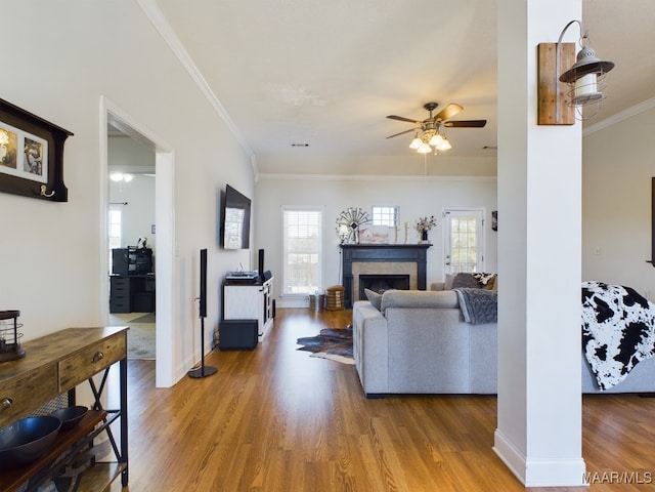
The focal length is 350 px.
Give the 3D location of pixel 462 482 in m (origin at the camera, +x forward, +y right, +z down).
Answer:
(1.81, 0.70, 1.23)

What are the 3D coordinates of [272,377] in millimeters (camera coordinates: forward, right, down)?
(3285, -517, 1241)

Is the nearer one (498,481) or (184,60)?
(498,481)

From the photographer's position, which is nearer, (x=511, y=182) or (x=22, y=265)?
(x=22, y=265)

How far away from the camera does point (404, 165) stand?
7094 millimetres

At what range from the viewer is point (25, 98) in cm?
152

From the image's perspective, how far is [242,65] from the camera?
3338mm

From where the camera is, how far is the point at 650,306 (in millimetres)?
2812

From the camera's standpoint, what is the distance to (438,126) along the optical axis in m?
4.14

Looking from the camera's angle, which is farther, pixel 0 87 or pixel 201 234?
pixel 201 234

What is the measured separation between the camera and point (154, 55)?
268 centimetres

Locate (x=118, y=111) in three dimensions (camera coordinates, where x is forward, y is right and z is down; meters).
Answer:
(2.21, -1.33, -0.85)

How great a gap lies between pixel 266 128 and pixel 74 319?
3954 millimetres

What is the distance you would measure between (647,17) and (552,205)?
2.22 metres

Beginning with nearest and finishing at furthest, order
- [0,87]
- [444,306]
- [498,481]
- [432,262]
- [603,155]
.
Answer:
1. [0,87]
2. [498,481]
3. [444,306]
4. [603,155]
5. [432,262]

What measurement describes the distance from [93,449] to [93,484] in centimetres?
24

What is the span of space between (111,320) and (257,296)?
124 inches

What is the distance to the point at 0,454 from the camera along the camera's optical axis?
1149mm

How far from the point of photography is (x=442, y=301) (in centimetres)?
284

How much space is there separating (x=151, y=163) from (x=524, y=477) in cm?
554

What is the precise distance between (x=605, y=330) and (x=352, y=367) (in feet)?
7.15

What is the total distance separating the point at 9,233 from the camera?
146cm

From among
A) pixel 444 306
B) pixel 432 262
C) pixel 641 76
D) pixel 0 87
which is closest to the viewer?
pixel 0 87
